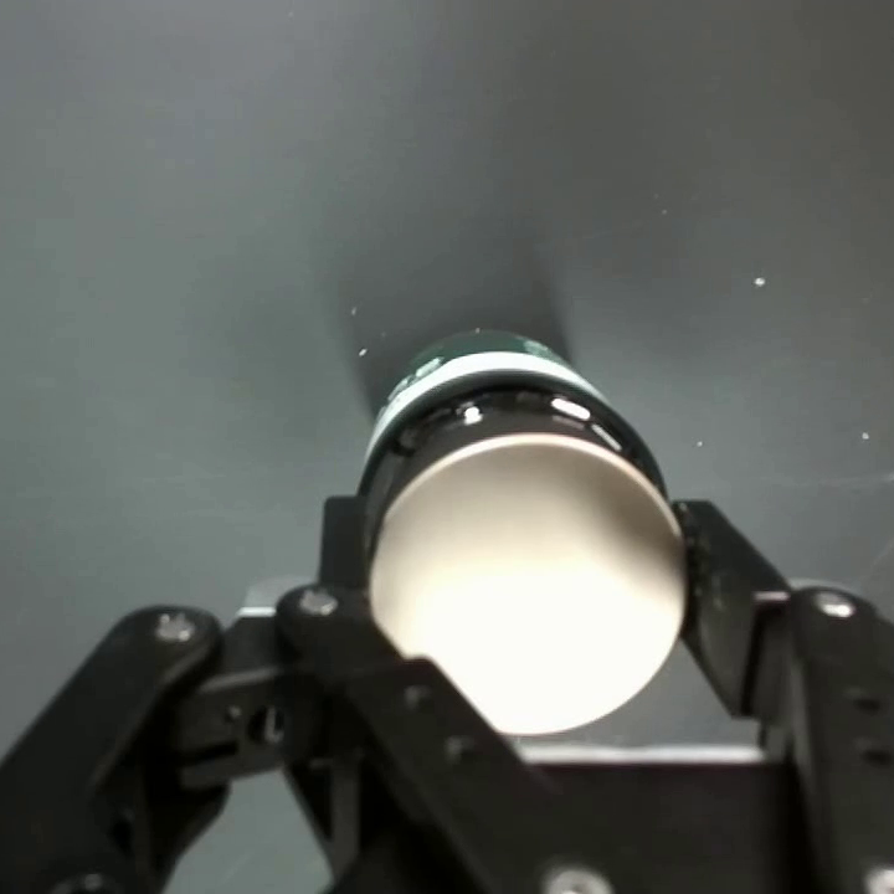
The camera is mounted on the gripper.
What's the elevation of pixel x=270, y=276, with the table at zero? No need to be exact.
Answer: approx. 0.00 metres
